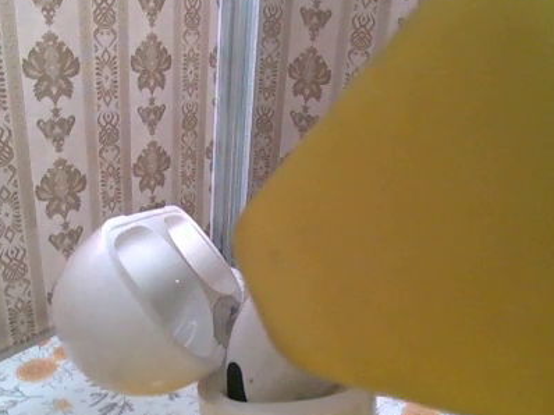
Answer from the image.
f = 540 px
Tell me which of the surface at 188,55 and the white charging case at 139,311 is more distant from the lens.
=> surface at 188,55
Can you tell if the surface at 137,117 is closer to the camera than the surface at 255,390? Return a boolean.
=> False
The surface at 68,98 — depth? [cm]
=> 62.1
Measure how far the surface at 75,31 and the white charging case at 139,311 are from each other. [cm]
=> 62.6
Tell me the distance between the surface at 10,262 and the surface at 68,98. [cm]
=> 19.6
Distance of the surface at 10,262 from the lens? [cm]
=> 60.6
